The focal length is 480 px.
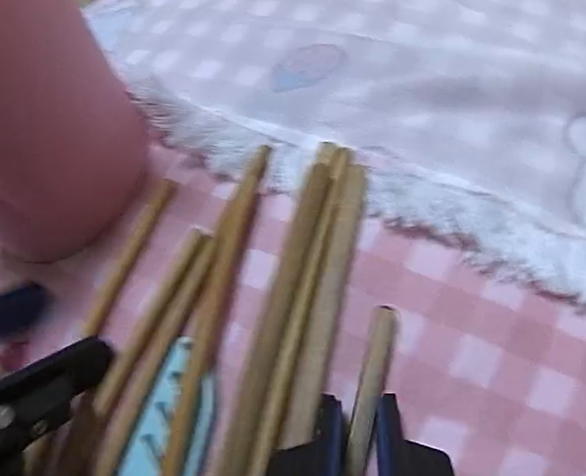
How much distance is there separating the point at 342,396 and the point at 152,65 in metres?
0.175

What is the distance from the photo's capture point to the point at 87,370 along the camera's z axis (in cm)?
13.4

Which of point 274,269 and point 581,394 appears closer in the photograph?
point 581,394

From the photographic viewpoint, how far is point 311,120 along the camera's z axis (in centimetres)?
17.2

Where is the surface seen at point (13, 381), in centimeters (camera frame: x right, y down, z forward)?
(-7.8, 3.6, 11.1)

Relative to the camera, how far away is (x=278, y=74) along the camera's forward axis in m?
0.190

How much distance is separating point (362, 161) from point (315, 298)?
0.051 meters

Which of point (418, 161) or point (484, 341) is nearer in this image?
point (484, 341)

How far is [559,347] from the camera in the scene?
11.9cm

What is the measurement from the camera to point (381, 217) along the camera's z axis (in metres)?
0.149

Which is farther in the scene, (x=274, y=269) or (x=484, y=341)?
(x=274, y=269)

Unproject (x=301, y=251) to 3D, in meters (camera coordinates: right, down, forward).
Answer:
(0.003, 0.004, 0.145)

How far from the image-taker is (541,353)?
11.9 centimetres

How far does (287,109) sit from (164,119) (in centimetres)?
4.9

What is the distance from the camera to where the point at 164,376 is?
136 millimetres

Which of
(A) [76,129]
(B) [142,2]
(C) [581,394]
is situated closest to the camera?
(C) [581,394]

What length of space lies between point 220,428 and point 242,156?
0.092 meters

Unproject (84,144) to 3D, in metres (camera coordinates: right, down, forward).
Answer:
(-0.070, -0.032, 0.149)

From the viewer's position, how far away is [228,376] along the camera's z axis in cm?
13.5

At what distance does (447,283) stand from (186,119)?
0.373 feet

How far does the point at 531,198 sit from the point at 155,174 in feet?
0.445

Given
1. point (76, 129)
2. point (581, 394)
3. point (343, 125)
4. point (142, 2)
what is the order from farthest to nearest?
point (142, 2), point (343, 125), point (76, 129), point (581, 394)

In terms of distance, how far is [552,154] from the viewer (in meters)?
0.149
